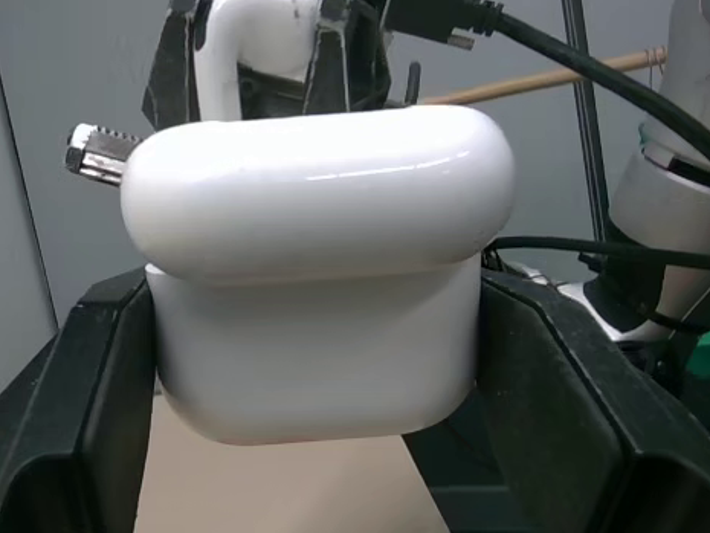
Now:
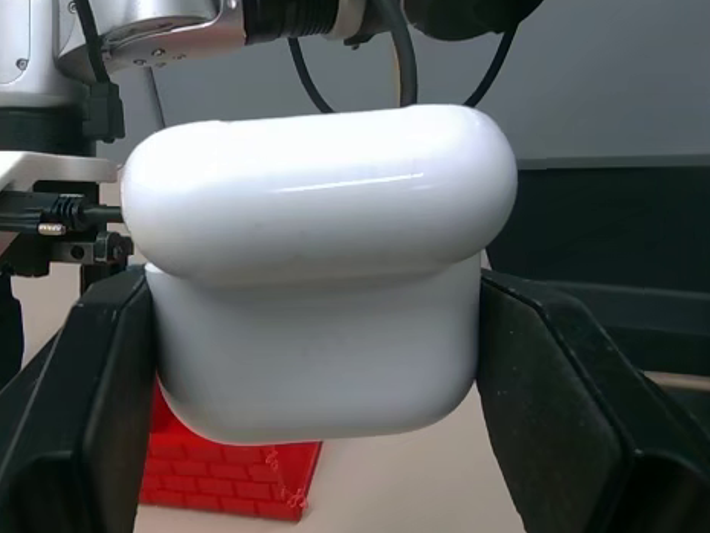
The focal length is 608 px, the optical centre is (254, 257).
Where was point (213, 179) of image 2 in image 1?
moved
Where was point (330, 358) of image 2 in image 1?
moved
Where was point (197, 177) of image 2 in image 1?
moved
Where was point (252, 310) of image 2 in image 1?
moved
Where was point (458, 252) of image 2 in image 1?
on the gripper
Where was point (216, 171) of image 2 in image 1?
moved
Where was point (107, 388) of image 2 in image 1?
on the gripper
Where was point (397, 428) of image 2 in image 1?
on the gripper
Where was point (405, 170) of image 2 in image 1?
moved
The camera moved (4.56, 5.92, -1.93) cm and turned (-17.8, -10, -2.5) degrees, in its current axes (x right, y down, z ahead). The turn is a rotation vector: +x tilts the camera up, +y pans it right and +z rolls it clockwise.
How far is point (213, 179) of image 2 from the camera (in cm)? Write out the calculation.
In image 1: it moved, so can't triangulate
Depth by eye ≈ 7.2 cm
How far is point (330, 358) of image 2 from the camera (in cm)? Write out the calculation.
In image 1: it moved, so can't triangulate
Depth by eye ≈ 8.7 cm
